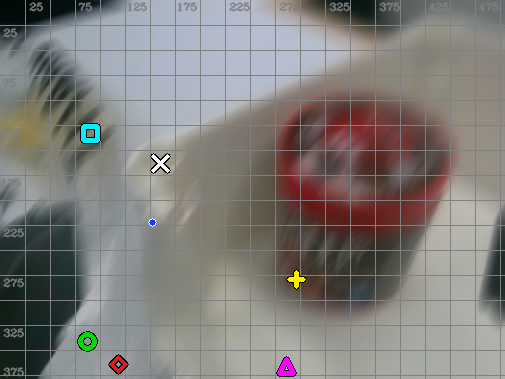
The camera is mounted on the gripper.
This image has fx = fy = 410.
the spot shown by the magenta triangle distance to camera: 7 inches
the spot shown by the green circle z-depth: 6 inches
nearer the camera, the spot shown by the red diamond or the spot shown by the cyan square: the spot shown by the red diamond
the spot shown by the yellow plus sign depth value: 7 inches
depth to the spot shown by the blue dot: 5 inches
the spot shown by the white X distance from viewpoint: 6 inches
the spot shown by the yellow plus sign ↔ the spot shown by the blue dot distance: 3 inches
